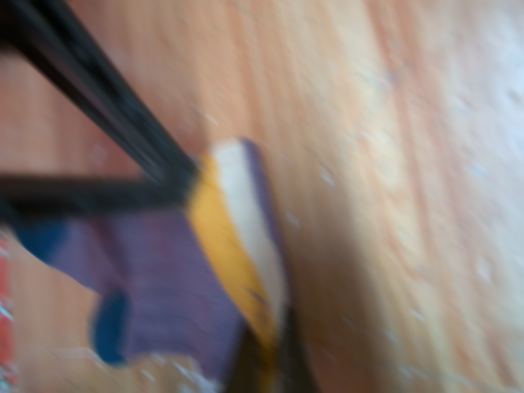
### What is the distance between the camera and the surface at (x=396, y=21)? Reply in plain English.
In this image, the depth of the surface at (x=396, y=21) is roughly 73mm.

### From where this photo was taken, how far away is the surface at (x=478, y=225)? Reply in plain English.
From the viewpoint of this photo, the surface at (x=478, y=225) is 64mm away.

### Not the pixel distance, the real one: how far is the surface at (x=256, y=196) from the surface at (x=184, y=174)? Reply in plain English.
From the surface at (x=256, y=196) to the surface at (x=184, y=174) it is 31mm.

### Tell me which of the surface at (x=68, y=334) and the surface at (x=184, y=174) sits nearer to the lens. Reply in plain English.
Measured from the camera, the closer of the surface at (x=68, y=334) and the surface at (x=184, y=174) is the surface at (x=184, y=174).

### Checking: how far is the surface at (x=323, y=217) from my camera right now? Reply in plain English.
Along the camera's viewing axis, the surface at (x=323, y=217) is 90mm out.

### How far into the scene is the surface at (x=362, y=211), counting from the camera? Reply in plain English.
The depth of the surface at (x=362, y=211) is 82mm.

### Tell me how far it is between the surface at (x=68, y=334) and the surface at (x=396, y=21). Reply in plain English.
The distance from the surface at (x=68, y=334) to the surface at (x=396, y=21) is 373mm.

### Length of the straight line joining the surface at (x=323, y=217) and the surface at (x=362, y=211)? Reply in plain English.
Measured point to point, the surface at (x=323, y=217) and the surface at (x=362, y=211) are 15mm apart.

